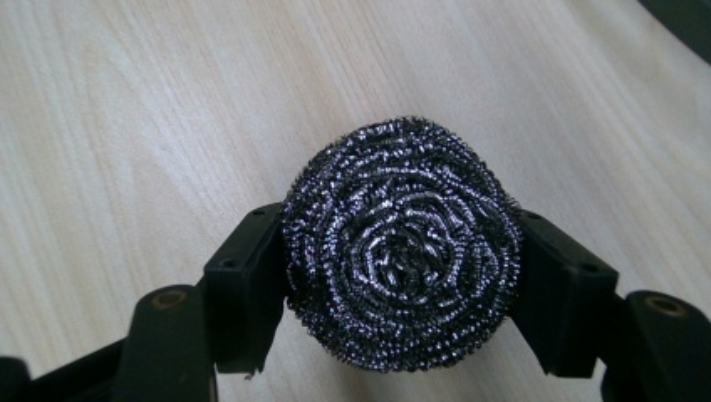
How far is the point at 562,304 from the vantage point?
0.068m

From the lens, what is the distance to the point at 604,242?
117mm

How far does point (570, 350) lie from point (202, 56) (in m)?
0.133

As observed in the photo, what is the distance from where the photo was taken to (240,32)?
0.404 feet

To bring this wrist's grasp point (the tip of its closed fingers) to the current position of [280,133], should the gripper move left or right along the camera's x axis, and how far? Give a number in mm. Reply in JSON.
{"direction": "left", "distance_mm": 33}

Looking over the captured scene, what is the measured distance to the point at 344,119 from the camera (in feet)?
0.397

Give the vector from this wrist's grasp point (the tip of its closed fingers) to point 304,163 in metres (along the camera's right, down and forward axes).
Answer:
(-0.025, -0.019, 0.008)

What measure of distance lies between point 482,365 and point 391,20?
0.117 meters

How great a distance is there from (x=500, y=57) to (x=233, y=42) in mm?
90

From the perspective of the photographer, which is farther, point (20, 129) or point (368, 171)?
point (20, 129)

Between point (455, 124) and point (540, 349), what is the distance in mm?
72

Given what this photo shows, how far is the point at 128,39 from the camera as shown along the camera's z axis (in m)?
0.124

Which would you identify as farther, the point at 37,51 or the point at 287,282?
the point at 37,51

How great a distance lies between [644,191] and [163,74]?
0.164m

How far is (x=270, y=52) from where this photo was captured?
0.402 feet

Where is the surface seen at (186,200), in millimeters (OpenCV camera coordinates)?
(-56, 0, 121)

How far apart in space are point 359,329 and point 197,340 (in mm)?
33

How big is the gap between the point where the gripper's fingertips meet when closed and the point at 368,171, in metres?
0.039

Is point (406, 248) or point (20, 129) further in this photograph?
point (20, 129)

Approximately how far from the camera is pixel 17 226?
121 millimetres

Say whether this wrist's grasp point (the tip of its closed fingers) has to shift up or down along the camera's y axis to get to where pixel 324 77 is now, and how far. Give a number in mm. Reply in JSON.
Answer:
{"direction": "up", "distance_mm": 48}

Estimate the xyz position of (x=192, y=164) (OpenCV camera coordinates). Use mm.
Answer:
(-54, -12, 121)

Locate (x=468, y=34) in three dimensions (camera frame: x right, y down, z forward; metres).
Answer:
(0.038, -0.056, 0.121)

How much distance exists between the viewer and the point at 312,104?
12.1cm

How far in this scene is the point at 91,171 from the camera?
122 millimetres
